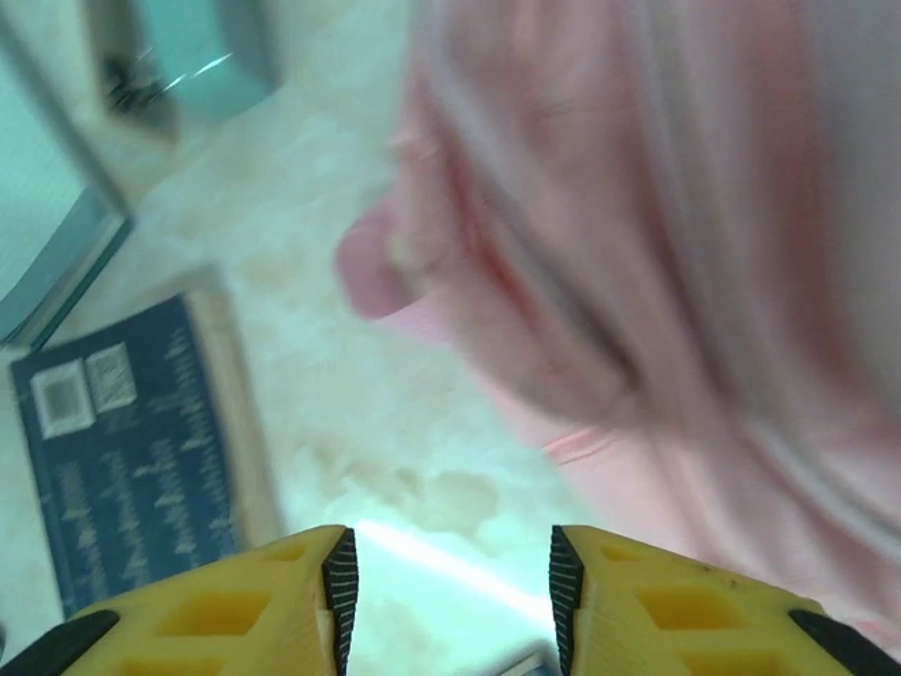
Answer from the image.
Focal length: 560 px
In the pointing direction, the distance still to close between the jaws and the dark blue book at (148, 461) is 119 mm.
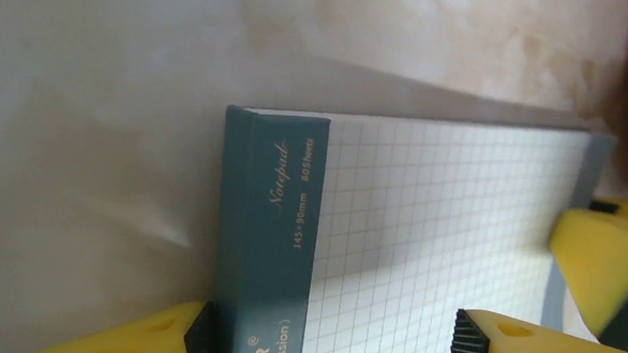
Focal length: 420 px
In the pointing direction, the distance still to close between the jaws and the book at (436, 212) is 32 mm.
